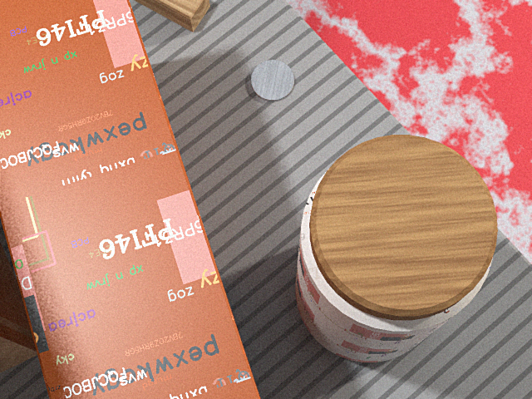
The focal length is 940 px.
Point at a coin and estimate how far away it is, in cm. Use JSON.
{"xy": [272, 80], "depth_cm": 49.6}
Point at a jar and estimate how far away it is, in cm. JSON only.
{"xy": [392, 246], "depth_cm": 32.4}
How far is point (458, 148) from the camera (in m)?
1.130
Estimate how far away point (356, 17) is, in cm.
117.6
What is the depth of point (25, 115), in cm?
32.4
